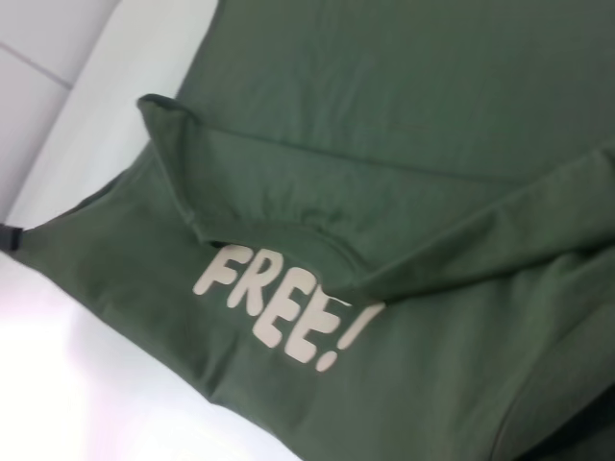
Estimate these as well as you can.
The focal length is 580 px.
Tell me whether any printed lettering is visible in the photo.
Yes, there is printed lettering in view.
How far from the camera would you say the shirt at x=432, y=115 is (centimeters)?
Approximately 36 centimetres.
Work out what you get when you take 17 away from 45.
28
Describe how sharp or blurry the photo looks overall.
Soft and slightly blurry
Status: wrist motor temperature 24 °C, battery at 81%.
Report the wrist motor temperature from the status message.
24 °C
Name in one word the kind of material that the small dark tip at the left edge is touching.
Fabric
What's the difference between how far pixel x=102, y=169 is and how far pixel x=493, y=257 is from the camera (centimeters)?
My estimate is 41 centimetres.
